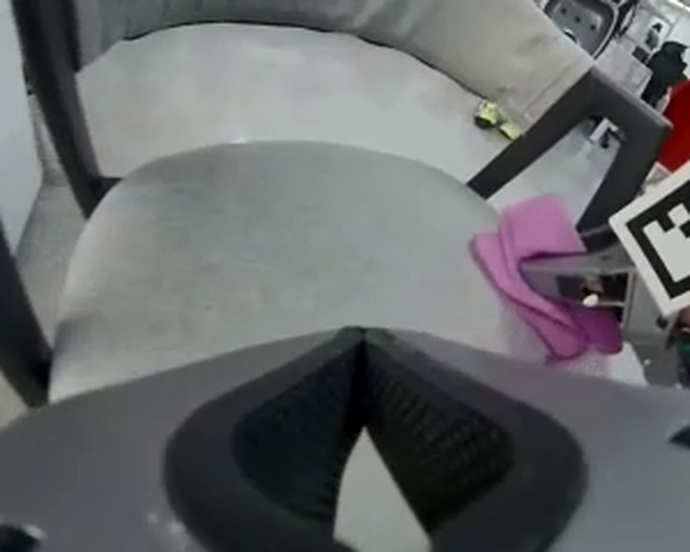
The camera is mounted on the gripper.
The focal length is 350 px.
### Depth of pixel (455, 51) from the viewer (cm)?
about 34.7 cm

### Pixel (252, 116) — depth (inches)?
about 42.7 in

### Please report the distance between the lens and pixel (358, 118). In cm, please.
about 132.8 cm

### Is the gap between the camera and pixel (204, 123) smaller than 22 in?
nope

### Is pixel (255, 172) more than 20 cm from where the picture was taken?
yep

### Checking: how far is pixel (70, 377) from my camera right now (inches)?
about 6.5 in

